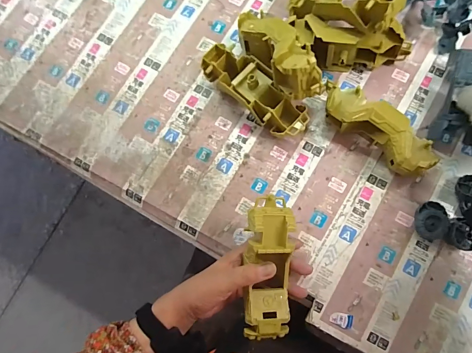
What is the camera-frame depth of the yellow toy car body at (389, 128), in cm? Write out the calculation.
Edges: (325, 85), (431, 168)
True span parallel to the image plane ≈ 17.9 cm
Span in the image = √((431 - 325)² + (168 - 85)²) = 135 px
Focal length ≈ 320 px
Distance from the camera = focal length × true span / span in the image = 320 × 17.9 / 135 = 42.4 cm
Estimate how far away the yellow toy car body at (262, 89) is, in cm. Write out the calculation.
Edges: (210, 49), (302, 132)
True span parallel to the image plane ≈ 17.4 cm
Span in the image = √((302 - 210)² + (132 - 49)²) = 124 px
Distance from the camera = focal length × true span / span in the image = 320 × 17.4 / 124 = 44.9 cm
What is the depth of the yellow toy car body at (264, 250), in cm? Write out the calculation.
Edges: (271, 194), (260, 340)
True span parallel to the image plane ≈ 17.0 cm
Span in the image = √((271 - 260)² + (340 - 194)²) = 146 px
Distance from the camera = focal length × true span / span in the image = 320 × 17.0 / 146 = 37.3 cm
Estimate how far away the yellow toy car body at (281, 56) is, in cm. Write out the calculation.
Edges: (245, 12), (321, 93)
True span parallel to the image plane ≈ 14.4 cm
Span in the image = √((321 - 245)² + (93 - 12)²) = 111 px
Distance from the camera = focal length × true span / span in the image = 320 × 14.4 / 111 = 41.5 cm
